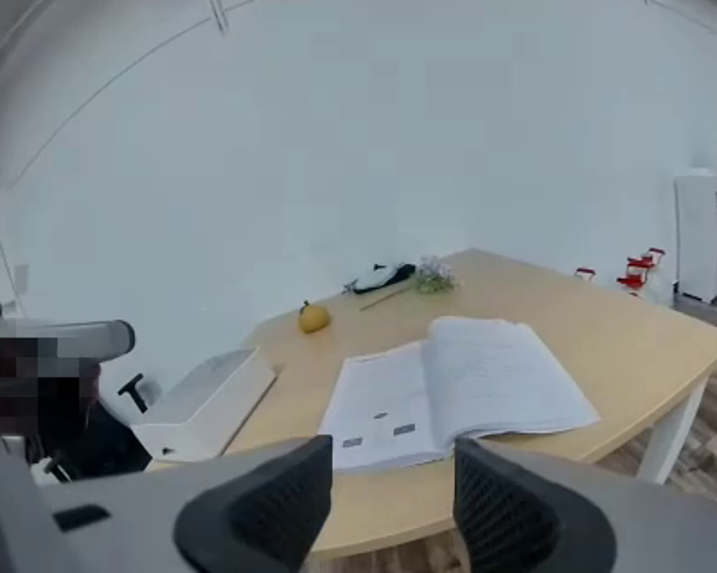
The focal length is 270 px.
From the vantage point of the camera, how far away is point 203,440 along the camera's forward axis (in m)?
0.376

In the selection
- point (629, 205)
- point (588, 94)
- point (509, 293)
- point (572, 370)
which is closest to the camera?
point (572, 370)

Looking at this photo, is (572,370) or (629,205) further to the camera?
(629,205)

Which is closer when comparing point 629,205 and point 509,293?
point 509,293

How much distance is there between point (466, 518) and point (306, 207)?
1.135 m

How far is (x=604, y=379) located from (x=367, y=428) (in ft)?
1.043

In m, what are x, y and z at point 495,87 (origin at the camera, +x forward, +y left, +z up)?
(0.982, -0.574, 0.910)

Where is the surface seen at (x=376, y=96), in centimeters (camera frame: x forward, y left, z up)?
(100.3, -5.3, 78.0)

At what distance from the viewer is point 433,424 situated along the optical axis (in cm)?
28.3

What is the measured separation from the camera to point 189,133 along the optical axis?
1.019 meters

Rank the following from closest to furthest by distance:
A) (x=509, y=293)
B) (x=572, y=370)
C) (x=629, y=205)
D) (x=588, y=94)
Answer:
(x=572, y=370) < (x=509, y=293) < (x=588, y=94) < (x=629, y=205)

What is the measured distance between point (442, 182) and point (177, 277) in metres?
1.239

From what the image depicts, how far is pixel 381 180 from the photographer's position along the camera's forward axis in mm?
1082

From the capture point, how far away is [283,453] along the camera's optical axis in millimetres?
78

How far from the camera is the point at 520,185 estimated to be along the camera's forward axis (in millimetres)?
1081

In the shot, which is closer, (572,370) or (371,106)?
(572,370)

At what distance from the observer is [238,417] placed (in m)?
0.456

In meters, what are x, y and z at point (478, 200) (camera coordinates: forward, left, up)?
(1.098, -0.517, 0.388)

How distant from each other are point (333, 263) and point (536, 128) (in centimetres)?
113.0

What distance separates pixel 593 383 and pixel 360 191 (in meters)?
1.023

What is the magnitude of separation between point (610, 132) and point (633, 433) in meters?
1.667

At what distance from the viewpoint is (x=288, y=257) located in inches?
45.04

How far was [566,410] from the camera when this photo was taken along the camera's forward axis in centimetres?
22.8
